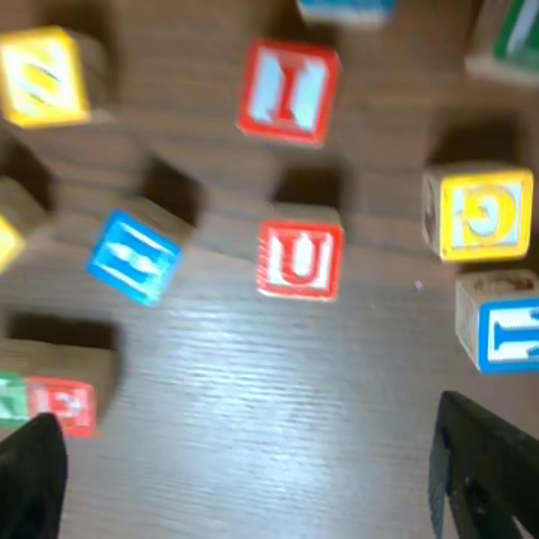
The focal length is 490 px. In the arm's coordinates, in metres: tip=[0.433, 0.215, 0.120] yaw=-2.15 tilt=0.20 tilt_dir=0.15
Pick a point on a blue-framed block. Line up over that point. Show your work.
Blue-framed block: at (135, 259)
Going straight down, the gripper lands at: (271, 289)
Error right in the picture ≈ -0.054 m
Error up in the picture ≈ 0.010 m
Picture right, in the arm's axes = (cos(yaw), sin(yaw)) = (cos(-2.15), sin(-2.15)) = (-0.547, -0.837)
Picture up, in the arm's axes = (-sin(yaw), cos(yaw)) = (0.837, -0.547)
Move = error right * picture right + error up * picture up = -0.054 * (-0.547, -0.837) + 0.010 * (0.837, -0.547) = (0.038, 0.040) m
Target = tip + move = (0.433, 0.215) + (0.038, 0.040) = (0.471, 0.255) m
Distance to move = sqrt(0.038^2 + 0.040^2) = 0.055 m
Lined up already (within 0.02 m)? 0.055 >= 0.02, so no
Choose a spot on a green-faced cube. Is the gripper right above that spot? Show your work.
Green-faced cube: at (536, 36)
Going straight down, the gripper lands at: (271, 289)
Error right in the picture ≈ 0.081 m
Error up in the picture ≈ 0.089 m
Picture right, in the arm's axes = (cos(yaw), sin(yaw)) = (cos(-2.15), sin(-2.15)) = (-0.547, -0.837)
Picture up, in the arm's axes = (-sin(yaw), cos(yaw)) = (0.837, -0.547)
Move = error right * picture right + error up * picture up = 0.081 * (-0.547, -0.837) + 0.089 * (0.837, -0.547) = (0.030, -0.116) m
Target = tip + move = (0.433, 0.215) + (0.030, -0.116) = (0.463, 0.099) m
Distance to move = sqrt(0.030^2 + (-0.116)^2) = 0.120 m
Lined up (within 0.02 m)? 0.120 >= 0.02, so no
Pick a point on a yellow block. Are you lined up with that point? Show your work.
Yellow block: at (487, 199)
Going straight down, the gripper lands at: (271, 289)
Error right in the picture ≈ 0.074 m
Error up in the picture ≈ 0.037 m
Picture right, in the arm's axes = (cos(yaw), sin(yaw)) = (cos(-2.15), sin(-2.15)) = (-0.547, -0.837)
Picture up, in the arm's axes = (-sin(yaw), cos(yaw)) = (0.837, -0.547)
Move = error right * picture right + error up * picture up = 0.074 * (-0.547, -0.837) + 0.037 * (0.837, -0.547) = (-0.010, -0.082) m
Target = tip + move = (0.433, 0.215) + (-0.010, -0.082) = (0.423, 0.133) m
Distance to move = sqrt((-0.010)^2 + (-0.082)^2) = 0.083 m
Lined up (within 0.02 m)? 0.083 >= 0.02, so no
